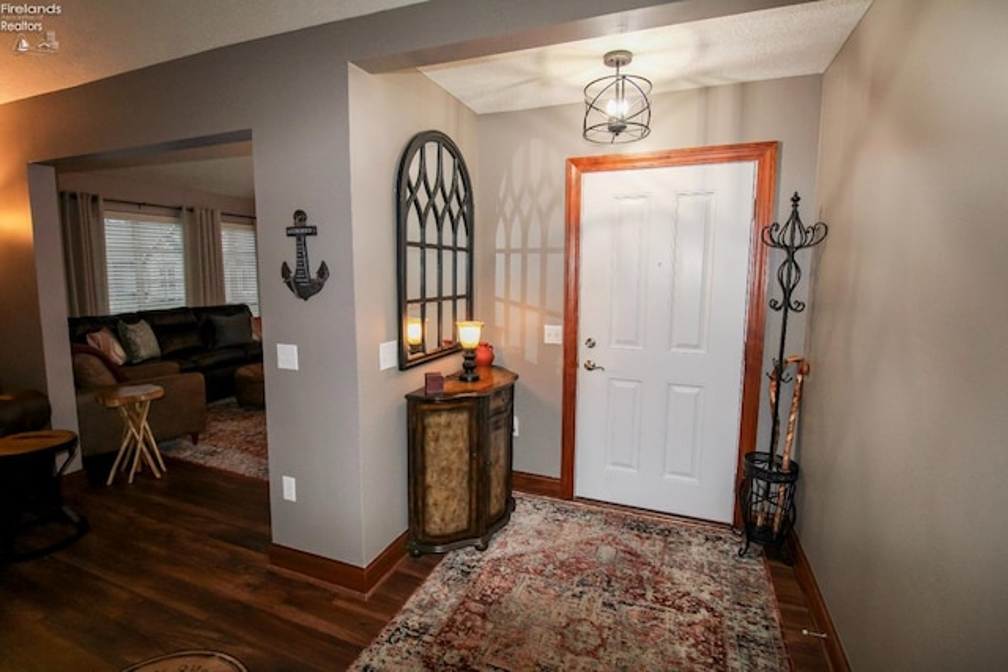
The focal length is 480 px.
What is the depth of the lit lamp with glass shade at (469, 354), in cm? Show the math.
Edge pixels: (469, 320), (469, 382)
Real size: about 34.6 cm
Apparent size = 382 - 320 = 62 px
Distance = focal length * real size / apparent size = 480 * 34.6 / 62 = 267.9 cm
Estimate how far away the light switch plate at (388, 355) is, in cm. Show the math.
Edge pixels: (387, 341), (388, 369)
Real size: about 14.0 cm
Apparent size = sqrt((388 - 387)^2 + (369 - 341)^2) = 28 px
Distance = focal length * real size / apparent size = 480 * 14.0 / 28 = 240.0 cm
